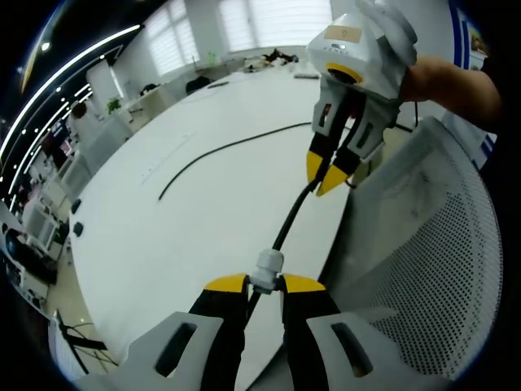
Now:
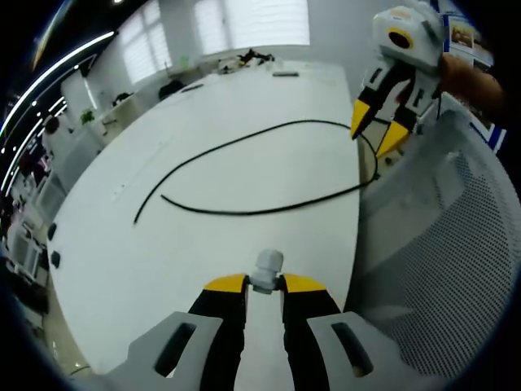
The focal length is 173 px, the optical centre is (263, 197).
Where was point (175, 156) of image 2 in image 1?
[199, 148]
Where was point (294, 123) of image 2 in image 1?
[309, 124]
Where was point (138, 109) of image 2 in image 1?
[165, 101]
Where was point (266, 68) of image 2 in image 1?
[289, 69]
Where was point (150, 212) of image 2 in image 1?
[173, 193]
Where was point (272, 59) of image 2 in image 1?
[295, 60]
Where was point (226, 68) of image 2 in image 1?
[251, 67]
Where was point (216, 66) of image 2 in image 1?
[242, 64]
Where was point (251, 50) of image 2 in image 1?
[275, 50]
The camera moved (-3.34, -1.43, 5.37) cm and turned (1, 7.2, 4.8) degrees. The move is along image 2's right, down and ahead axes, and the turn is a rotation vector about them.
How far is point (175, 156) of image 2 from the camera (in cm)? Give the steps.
Match in image 1: (199, 148)
Lens distortion: too large to triangulate
Estimated depth ≈ 42.9 cm
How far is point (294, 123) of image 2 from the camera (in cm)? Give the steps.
Match in image 1: (309, 124)
Lens distortion: too large to triangulate
Estimated depth ≈ 46.6 cm
